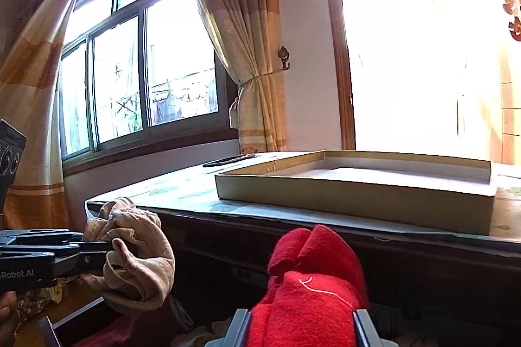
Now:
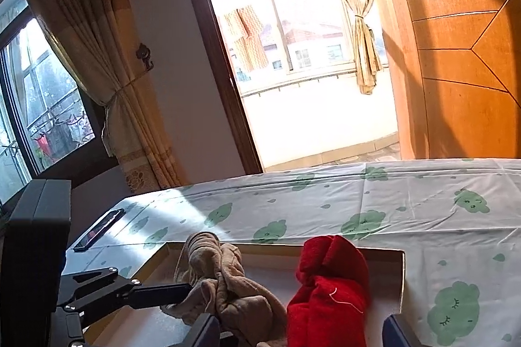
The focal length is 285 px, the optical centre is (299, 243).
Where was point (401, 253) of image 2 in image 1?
[489, 162]
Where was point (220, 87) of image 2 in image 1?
[341, 106]
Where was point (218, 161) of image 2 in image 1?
hidden
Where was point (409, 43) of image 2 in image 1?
[496, 103]
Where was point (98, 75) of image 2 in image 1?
[241, 58]
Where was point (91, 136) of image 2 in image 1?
[215, 109]
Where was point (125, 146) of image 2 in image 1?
[249, 122]
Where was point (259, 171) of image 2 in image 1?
hidden
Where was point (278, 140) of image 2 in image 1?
hidden
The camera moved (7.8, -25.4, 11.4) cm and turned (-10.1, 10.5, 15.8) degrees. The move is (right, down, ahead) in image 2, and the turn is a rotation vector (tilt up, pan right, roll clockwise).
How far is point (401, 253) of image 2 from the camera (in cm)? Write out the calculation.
Same point in image 1: (489, 162)
Lens distortion: too large to triangulate
Depth by eye ≈ 24.0 cm
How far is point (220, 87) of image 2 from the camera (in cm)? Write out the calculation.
Same point in image 1: (341, 106)
Lens distortion: too large to triangulate
Depth by eye ≈ 96.7 cm
